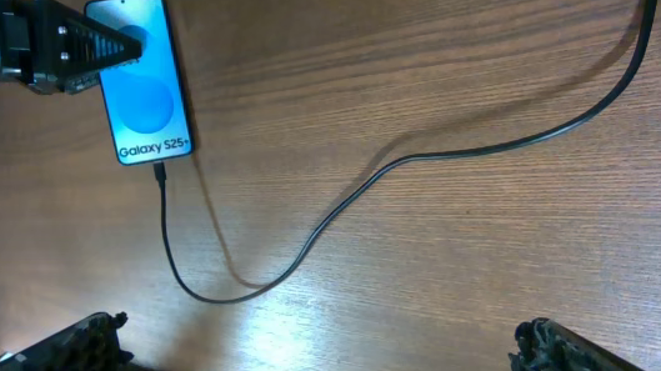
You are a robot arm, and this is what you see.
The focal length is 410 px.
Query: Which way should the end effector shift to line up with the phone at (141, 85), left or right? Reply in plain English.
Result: The lateral correction needed for the phone at (141, 85) is to the left.
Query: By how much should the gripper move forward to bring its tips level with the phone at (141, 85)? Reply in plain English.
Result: Moving straight along its axis, the tool tip reaches the level of the phone at (141, 85) after 328 millimetres.
